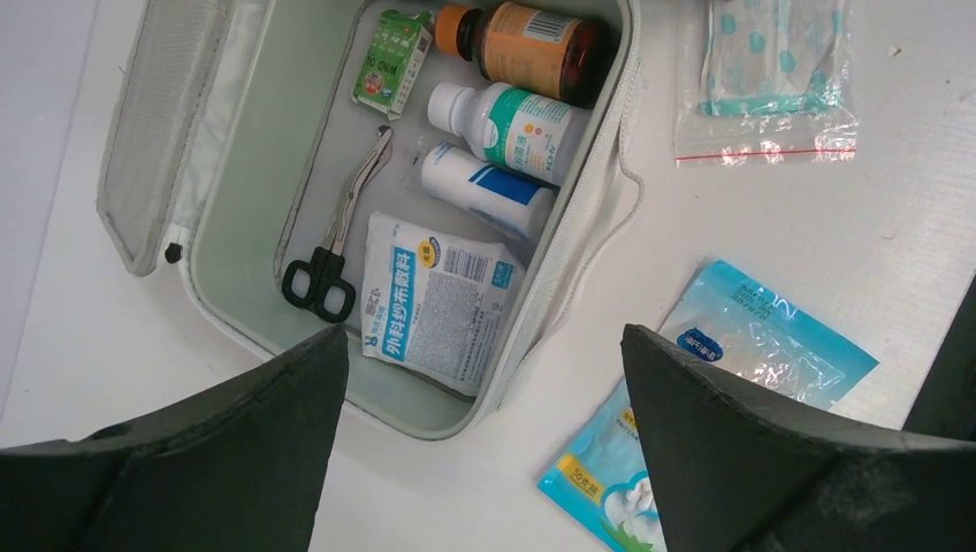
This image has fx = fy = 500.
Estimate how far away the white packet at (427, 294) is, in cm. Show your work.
Real span ≈ 9.0 cm
Edge pixels: (400, 365), (451, 236)
Apparent span = √((451 − 400)² + (365 − 236)²) = 139 px
Distance from the camera = focal length × real span / apparent span = 500 × 9.0 / 139 = 32.4 cm
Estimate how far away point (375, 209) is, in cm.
35.0
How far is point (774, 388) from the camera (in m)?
0.262
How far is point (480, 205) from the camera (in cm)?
29.0
